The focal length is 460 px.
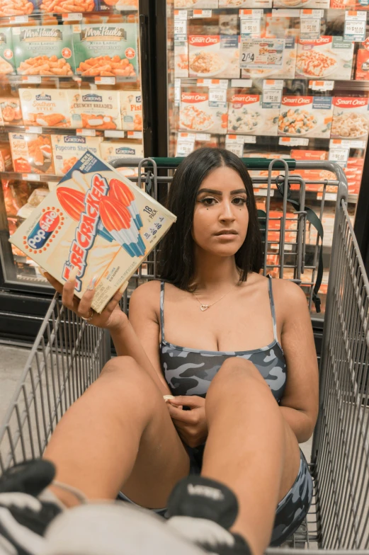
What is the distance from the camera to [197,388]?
47.0 inches

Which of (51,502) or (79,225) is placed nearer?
(51,502)

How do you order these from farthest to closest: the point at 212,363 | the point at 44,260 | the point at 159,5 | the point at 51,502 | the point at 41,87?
the point at 41,87
the point at 159,5
the point at 212,363
the point at 44,260
the point at 51,502

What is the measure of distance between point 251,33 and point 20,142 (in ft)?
4.82

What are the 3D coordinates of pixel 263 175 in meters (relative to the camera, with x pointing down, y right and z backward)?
(-0.56, 0.43, -2.55)

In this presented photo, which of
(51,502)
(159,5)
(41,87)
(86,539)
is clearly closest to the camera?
(86,539)

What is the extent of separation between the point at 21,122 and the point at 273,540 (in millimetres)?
2561

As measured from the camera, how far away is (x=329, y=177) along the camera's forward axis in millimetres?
2506

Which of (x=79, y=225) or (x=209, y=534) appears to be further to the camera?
(x=79, y=225)

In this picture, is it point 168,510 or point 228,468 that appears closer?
point 168,510

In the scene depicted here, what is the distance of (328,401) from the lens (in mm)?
1343

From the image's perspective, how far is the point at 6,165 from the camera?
287 centimetres

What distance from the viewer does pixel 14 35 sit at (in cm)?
254

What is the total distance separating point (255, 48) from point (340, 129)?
0.59m

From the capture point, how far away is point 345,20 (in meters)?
2.15

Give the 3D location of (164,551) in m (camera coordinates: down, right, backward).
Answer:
(0.26, -0.02, -0.43)

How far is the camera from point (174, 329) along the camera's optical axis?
127 cm

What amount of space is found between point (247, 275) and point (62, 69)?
1848 mm

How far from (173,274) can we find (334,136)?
1472mm

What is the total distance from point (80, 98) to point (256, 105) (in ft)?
3.26

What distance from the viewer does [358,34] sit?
2156 millimetres

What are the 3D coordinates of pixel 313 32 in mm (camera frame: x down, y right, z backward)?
(-1169, 616, -2219)

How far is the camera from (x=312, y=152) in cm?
246
